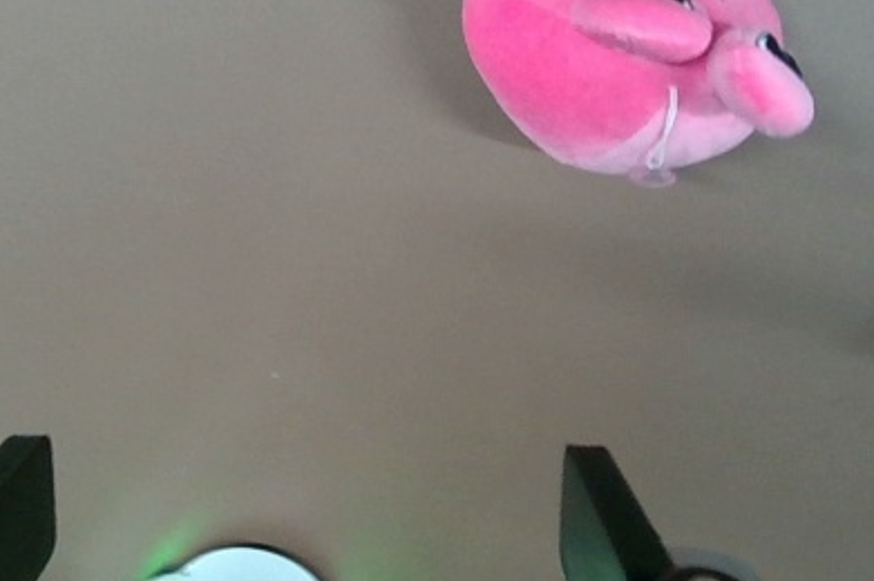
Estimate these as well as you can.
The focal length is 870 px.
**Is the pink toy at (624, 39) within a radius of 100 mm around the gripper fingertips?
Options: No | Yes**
No

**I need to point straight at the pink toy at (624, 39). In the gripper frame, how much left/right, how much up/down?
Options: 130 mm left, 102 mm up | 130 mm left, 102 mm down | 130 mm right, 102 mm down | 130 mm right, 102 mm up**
130 mm right, 102 mm up

